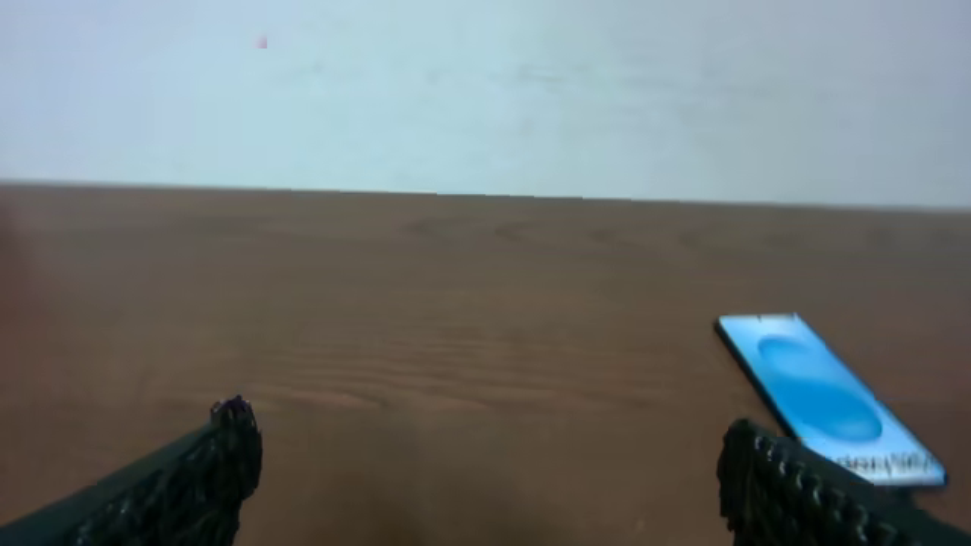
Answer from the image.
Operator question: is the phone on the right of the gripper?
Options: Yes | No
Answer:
Yes
